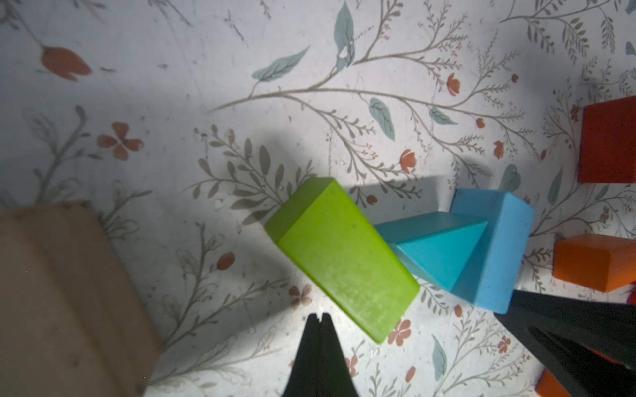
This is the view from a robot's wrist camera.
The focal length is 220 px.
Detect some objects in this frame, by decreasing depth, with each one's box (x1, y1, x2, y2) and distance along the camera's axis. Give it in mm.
- light blue block: [450, 189, 534, 314]; 105 mm
- light blue block: [375, 212, 487, 291]; 97 mm
- green block: [265, 178, 419, 343]; 76 mm
- brown wooden block: [0, 203, 163, 397]; 63 mm

